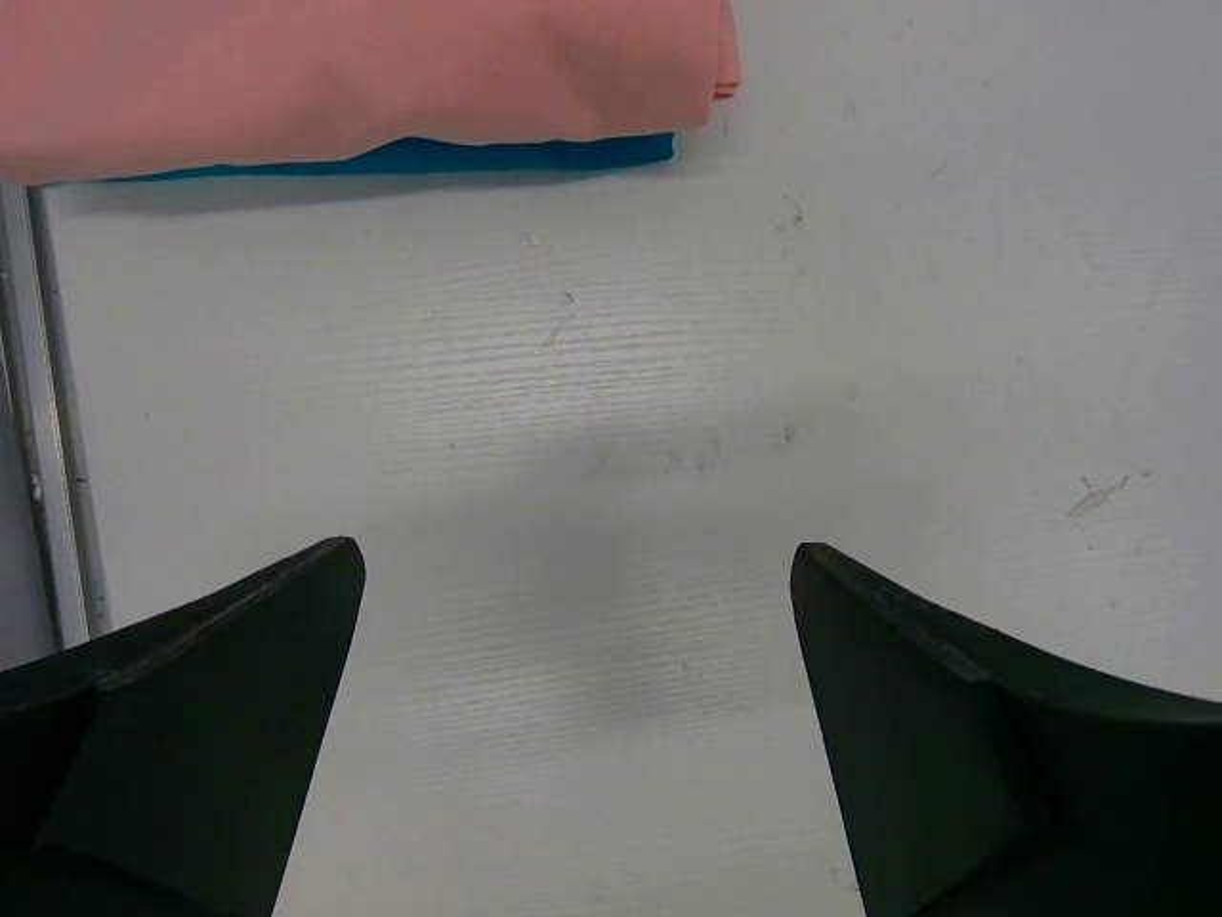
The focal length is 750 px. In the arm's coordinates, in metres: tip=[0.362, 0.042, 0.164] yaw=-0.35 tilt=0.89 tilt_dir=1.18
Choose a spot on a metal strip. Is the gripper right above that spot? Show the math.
Metal strip: at (48, 402)
Spot straight below the gripper: (569, 514)
Gap right in the image: about -0.207 m
Gap up in the image: about 0.043 m
Image right, in the arm's axes = (cos(yaw), sin(yaw)) = (cos(-0.35), sin(-0.35)) = (0.939, -0.343)
Image up, in the arm's axes = (-sin(yaw), cos(yaw)) = (0.343, 0.939)
Move = gap right * image right + gap up * image up = -0.207 * (0.939, -0.343) + 0.043 * (0.343, 0.939) = (-0.180, 0.111) m
Goal = tip + move = (0.362, 0.042) + (-0.180, 0.111) = (0.182, 0.153) m
Distance to move = sqrt((-0.180)^2 + 0.111^2) = 0.211 m
Lined up (within 0.02 m)? 0.211 >= 0.02, so no
